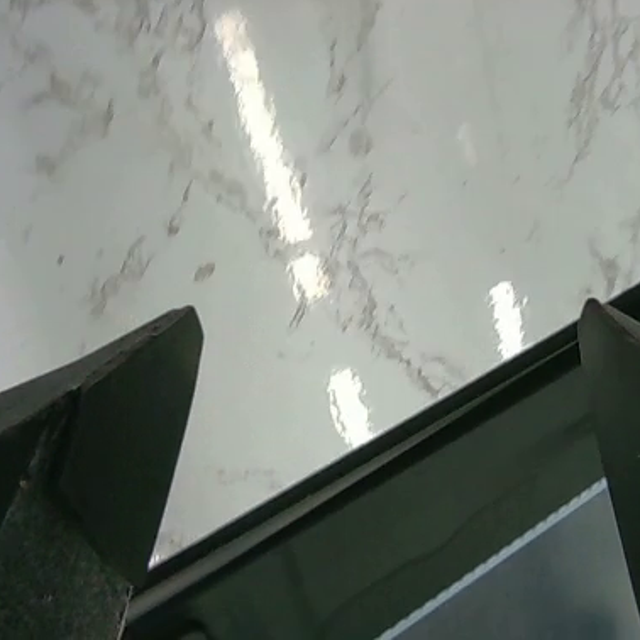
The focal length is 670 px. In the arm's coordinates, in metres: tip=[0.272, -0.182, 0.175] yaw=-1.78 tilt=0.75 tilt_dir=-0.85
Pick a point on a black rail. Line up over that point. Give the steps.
Black rail: at (554, 505)
Going straight down, the gripper lands at: (207, 182)
Gap right in the image ≈ 0.229 m
Gap up in the image ≈ -0.267 m
Image right, in the arm's axes = (cos(yaw), sin(yaw)) = (cos(-1.78), sin(-1.78)) = (-0.208, -0.978)
Image up, in the arm's axes = (-sin(yaw), cos(yaw)) = (0.978, -0.208)
Move = gap right × image right + gap up × image up = 0.229 × (-0.208, -0.978) + (-0.267) × (0.978, -0.208) = (-0.309, -0.168) m
New position = tip + move = (0.272, -0.182) + (-0.309, -0.168) = (-0.037, -0.350) m
Distance to move = √((-0.309)² + (-0.168)²) = 0.352 m
Lined up before the move (within 0.02 m)? 0.352 ≥ 0.02, so no
